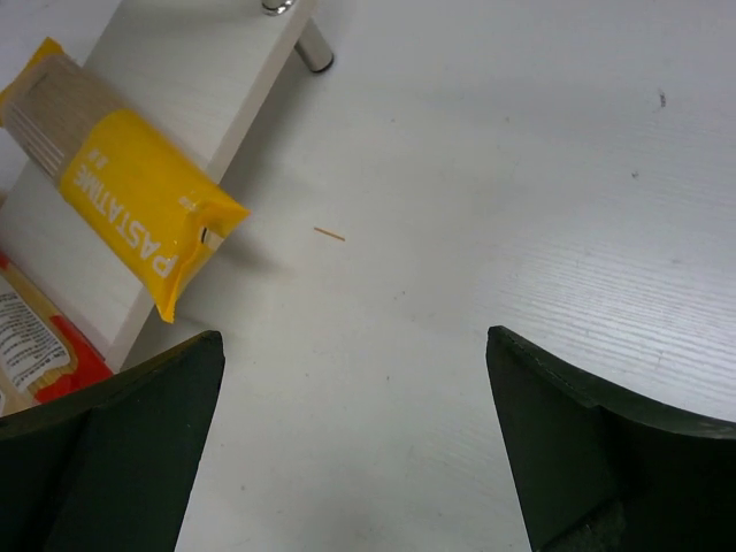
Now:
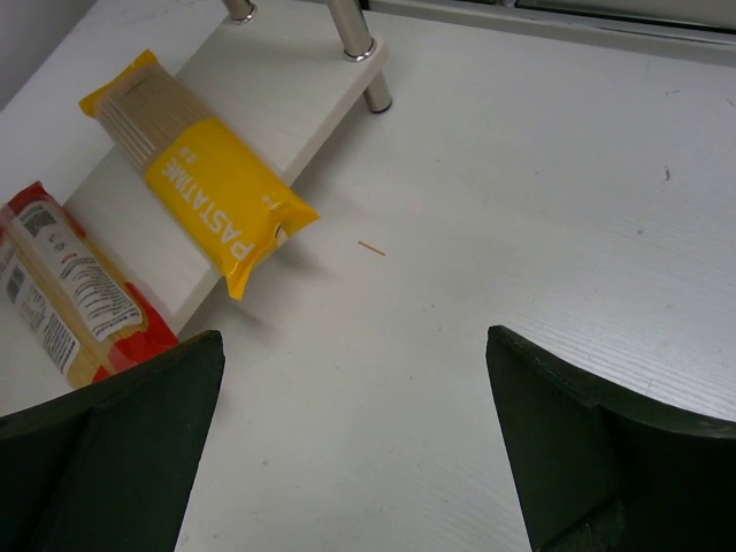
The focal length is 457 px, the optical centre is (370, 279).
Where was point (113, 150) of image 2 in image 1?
[28, 160]
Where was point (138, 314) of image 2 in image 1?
[64, 353]
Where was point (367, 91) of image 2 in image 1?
[300, 48]
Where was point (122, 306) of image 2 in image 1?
[46, 346]
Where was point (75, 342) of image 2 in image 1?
[1, 394]
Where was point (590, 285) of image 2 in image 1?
[581, 247]
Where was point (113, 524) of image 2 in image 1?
on the gripper
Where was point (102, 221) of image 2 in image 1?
[27, 245]
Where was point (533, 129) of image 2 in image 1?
[497, 65]
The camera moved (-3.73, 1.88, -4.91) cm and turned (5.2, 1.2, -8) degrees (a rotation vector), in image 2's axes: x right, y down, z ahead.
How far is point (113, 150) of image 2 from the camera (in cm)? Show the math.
Same point in image 1: (28, 160)
Lens distortion: small
Without the rotation = (28, 160) rotated by (-5.2, -1.2, 8) degrees = (38, 155)
Parallax in x = 38 - 113 = -75 px
Pixels from centre = 38 - 370 = -332 px
Depth = (focal length * move right - pixels from centre * move ahead) / parallax = (457 * (-3.73) - (-332) * (-4.91)) / (-75) = (-1704.61 - 1630.12) / (-75) = -3334.73 / (-75) = 44.5 cm
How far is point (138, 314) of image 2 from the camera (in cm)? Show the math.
Same point in image 1: (64, 353)
Lens distortion: small
Without the rotation = (64, 353) rotated by (-5.2, -1.2, 8) degrees = (35, 352)
Parallax in x = 35 - 138 = -103 px
Pixels from centre = 35 - 370 = -335 px
Depth = (focal length * move right - pixels from centre * move ahead) / parallax = (457 * (-3.73) - (-335) * (-4.91)) / (-103) = (-1704.61 - 1644.85) / (-103) = -3349.46 / (-103) = 32.5 cm
